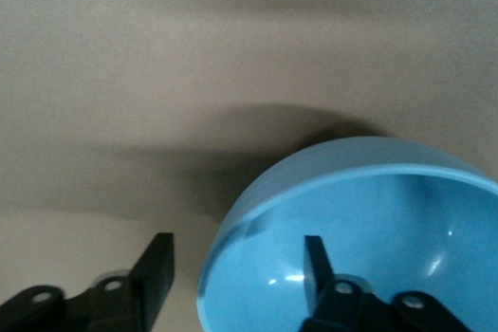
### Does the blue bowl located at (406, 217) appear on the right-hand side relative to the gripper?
yes

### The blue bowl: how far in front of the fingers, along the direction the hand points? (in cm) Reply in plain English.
Roughly 2.8 cm.

